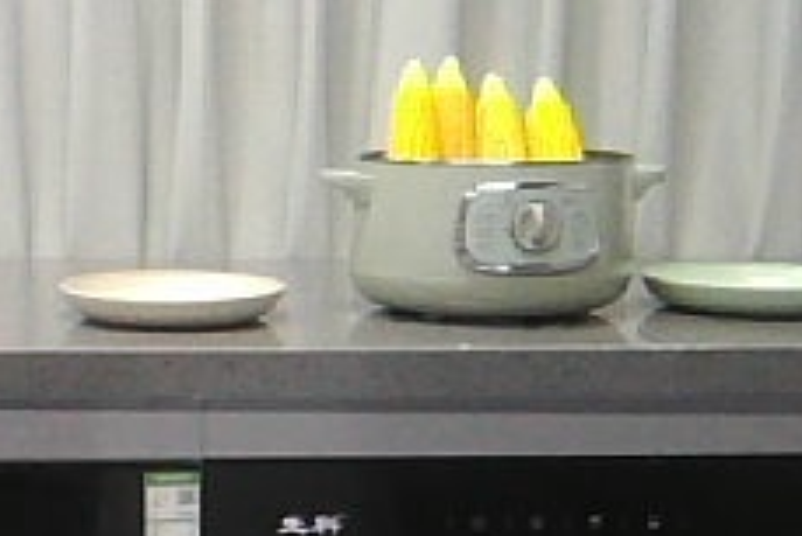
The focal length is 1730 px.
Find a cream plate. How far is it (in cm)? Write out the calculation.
Location: (110, 296)
Endpoints: (68, 299), (274, 299)
Size in the image = 274 - 68 = 206 px
True size: about 16.9 cm
Distance = focal length * true size / size in the image = 1730 * 16.9 / 206 = 141.9 cm
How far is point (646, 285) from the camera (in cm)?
164.6
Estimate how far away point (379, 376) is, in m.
1.330
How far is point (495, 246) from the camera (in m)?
1.390
